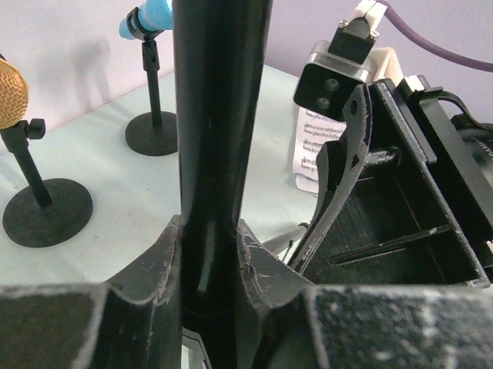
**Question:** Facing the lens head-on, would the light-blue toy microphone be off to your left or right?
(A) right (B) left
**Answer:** A

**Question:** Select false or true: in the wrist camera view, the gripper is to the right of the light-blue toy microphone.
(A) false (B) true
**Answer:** B

